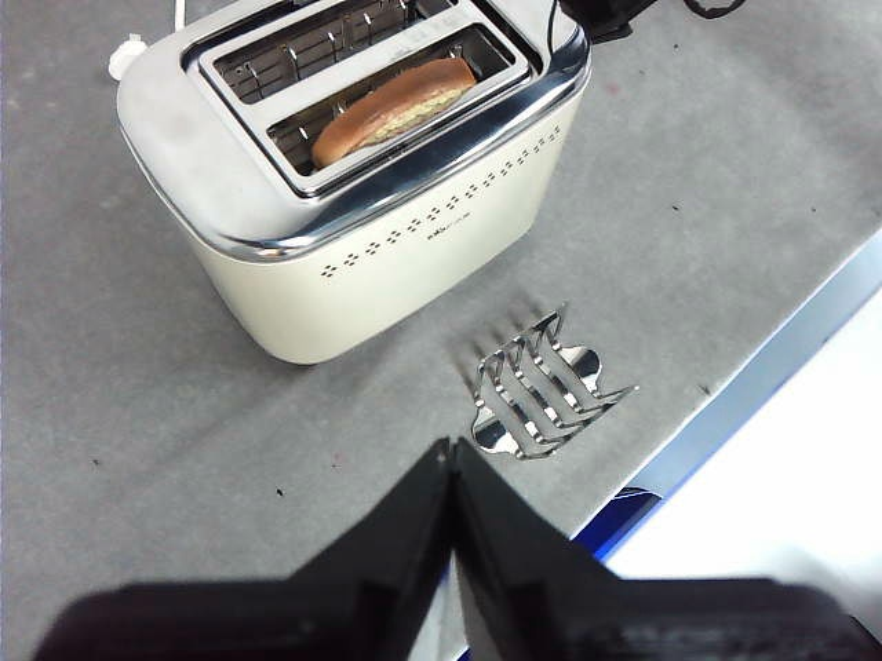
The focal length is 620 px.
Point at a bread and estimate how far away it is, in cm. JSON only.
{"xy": [423, 90], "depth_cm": 31.9}
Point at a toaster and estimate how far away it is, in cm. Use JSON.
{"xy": [320, 258], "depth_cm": 30.8}
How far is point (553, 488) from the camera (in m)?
0.44
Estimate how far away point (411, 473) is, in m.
0.11
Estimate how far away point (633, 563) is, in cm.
43.0
